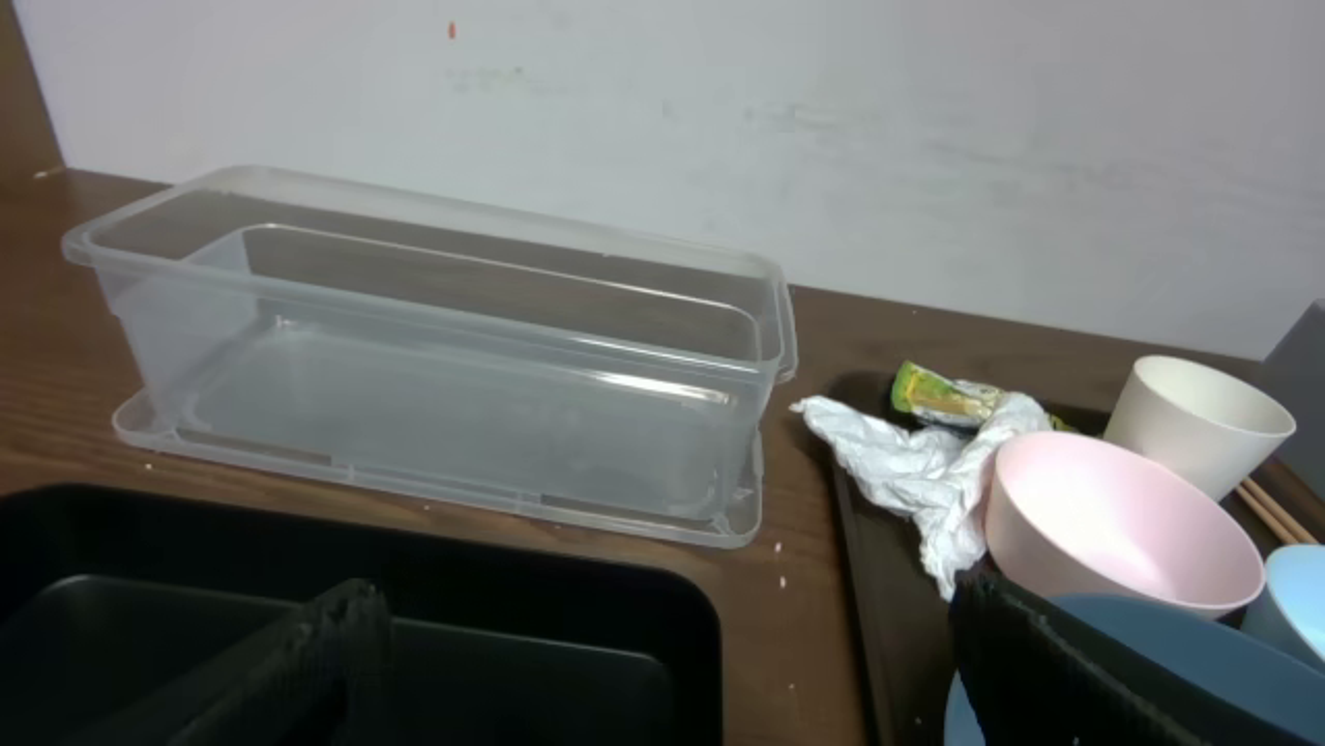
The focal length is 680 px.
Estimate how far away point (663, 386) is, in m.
0.310
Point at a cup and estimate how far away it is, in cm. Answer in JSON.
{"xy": [1193, 417], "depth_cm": 34.4}
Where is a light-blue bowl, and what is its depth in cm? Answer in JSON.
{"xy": [1286, 614], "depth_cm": 28.0}
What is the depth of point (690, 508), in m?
0.351
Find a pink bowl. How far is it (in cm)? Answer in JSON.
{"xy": [1102, 527], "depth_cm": 37.1}
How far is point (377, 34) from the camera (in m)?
0.543
